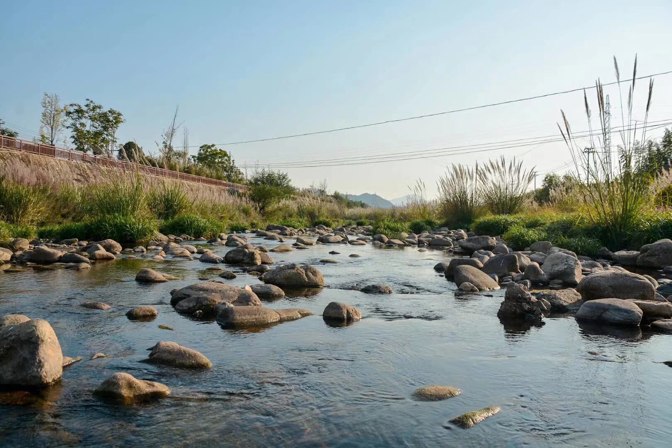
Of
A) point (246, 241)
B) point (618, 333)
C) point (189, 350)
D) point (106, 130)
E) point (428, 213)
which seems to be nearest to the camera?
point (189, 350)

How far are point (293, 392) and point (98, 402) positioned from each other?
1.03 m

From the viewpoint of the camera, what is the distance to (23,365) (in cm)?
267

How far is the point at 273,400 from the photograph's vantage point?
2.62 meters

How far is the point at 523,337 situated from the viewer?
4.05 metres

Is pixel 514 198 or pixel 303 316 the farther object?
pixel 514 198

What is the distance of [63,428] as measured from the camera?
7.24 feet

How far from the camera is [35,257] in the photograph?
776 centimetres

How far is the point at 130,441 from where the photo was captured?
212cm

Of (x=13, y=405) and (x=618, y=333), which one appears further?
(x=618, y=333)

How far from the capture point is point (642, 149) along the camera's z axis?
29.3 feet

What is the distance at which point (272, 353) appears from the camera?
3.46m

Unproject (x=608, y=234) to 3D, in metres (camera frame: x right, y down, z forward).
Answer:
(5.74, 0.21, 10.02)

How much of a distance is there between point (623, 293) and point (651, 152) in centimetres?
570

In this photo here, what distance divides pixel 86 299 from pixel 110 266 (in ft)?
9.36

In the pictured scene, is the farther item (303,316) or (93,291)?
(93,291)

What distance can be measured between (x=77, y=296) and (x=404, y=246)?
33.4 feet

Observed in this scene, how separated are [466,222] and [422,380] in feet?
54.8

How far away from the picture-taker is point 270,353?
345 centimetres

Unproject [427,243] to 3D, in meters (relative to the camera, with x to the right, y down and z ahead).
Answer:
(2.79, 0.60, 14.46)

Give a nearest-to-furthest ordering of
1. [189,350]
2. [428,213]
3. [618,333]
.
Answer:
[189,350], [618,333], [428,213]

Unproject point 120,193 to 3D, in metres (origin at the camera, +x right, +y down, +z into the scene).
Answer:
(-5.50, -0.77, 12.14)

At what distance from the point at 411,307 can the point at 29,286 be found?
455 cm
